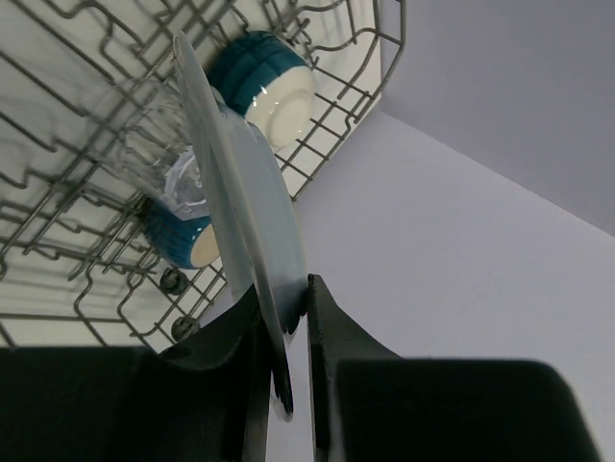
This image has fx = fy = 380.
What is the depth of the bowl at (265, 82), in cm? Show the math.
Actual size ~ 9.9 cm
Opposite edges: (227, 47), (308, 122)
Size in the image = sqrt((308 - 227)**2 + (122 - 47)**2) = 110 px
Distance = focal length * actual size / size in the image = 380 * 9.9 / 110 = 34.2 cm
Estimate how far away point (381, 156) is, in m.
0.680
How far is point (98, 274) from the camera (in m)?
0.377
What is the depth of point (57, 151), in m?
0.276
